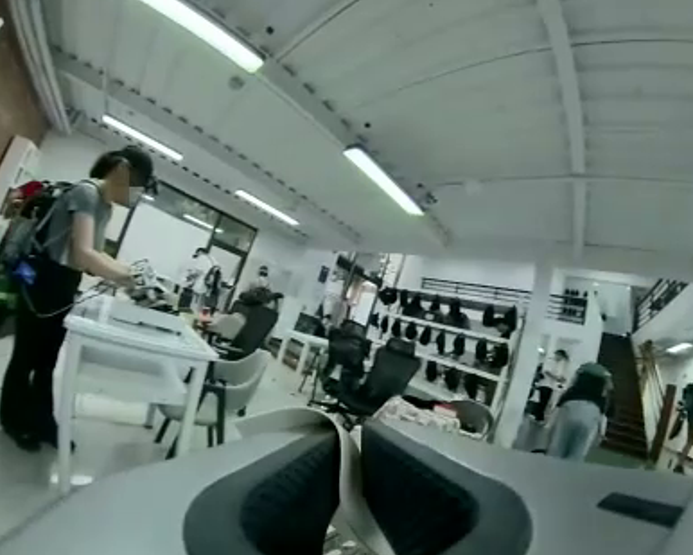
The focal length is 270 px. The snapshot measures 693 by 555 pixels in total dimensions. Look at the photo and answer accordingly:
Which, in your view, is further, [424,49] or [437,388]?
[437,388]

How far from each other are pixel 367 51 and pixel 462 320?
3053 mm

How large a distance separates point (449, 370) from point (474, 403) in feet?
1.648

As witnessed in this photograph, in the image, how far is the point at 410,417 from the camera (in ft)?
5.553

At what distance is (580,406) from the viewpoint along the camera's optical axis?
171.9 cm

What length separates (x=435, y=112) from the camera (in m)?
2.011

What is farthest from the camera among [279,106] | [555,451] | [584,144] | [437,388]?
[437,388]

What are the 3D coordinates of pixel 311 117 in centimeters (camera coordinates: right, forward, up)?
(-31.8, 226.1, 145.1)

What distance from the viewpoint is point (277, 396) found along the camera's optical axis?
3.046 meters

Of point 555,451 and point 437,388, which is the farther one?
point 437,388

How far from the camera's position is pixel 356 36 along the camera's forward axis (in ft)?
5.085

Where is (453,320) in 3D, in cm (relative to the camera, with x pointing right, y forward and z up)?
(138.0, 334.5, -55.4)

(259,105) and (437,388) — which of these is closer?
(259,105)

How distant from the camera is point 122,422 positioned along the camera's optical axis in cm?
133.7

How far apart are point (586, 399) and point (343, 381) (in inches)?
89.66

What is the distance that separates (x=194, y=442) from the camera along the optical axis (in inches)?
60.06

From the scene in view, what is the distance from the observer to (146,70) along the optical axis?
87.54 inches

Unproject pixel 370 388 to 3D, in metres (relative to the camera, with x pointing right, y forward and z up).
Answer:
(0.256, 2.735, -1.179)

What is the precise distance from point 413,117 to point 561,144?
1.262 m

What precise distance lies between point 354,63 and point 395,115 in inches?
23.68

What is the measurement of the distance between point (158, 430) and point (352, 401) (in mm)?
1620

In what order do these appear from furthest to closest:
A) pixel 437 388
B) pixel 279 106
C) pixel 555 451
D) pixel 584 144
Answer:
pixel 437 388
pixel 279 106
pixel 555 451
pixel 584 144

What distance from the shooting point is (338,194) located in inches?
161.91
